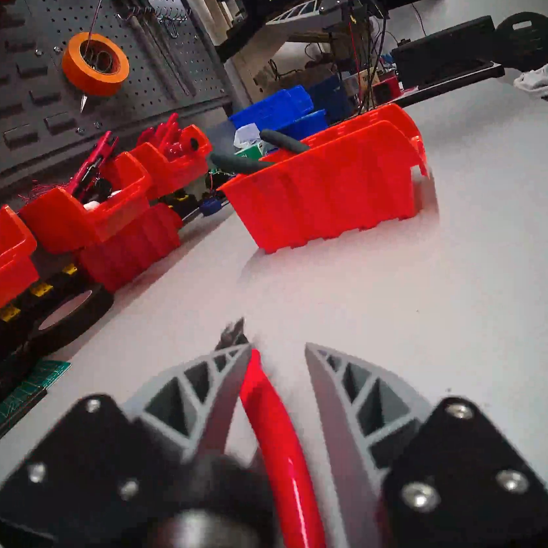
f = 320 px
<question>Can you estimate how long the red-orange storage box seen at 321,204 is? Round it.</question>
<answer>6 in end to end.</answer>
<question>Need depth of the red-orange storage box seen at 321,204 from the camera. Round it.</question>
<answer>10 in.</answer>
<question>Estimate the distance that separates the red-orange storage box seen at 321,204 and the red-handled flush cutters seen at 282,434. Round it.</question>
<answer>Just about 7 in.</answer>
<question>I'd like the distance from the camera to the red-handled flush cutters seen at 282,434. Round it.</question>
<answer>Its depth is about 4 in.</answer>
